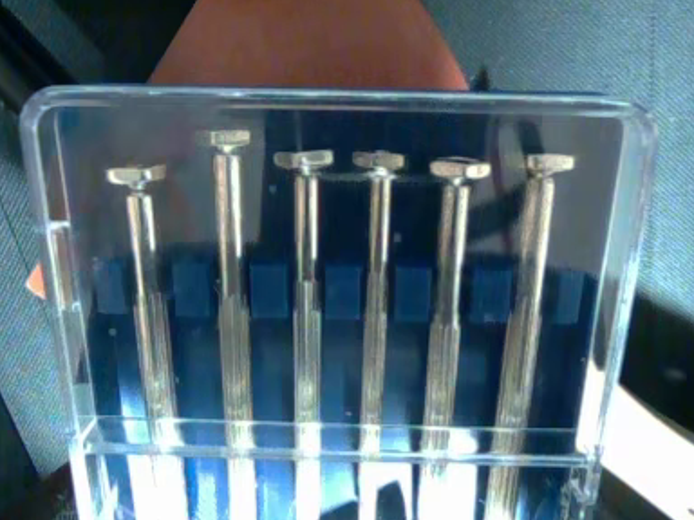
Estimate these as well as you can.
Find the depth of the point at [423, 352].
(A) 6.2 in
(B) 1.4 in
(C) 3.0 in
(C) 3.0 in
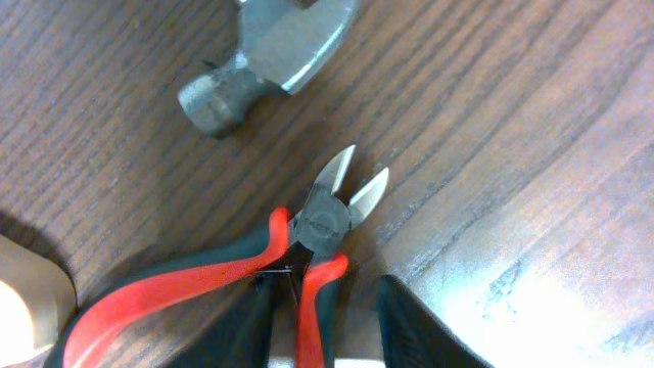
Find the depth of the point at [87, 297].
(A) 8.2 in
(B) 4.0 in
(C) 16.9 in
(B) 4.0 in
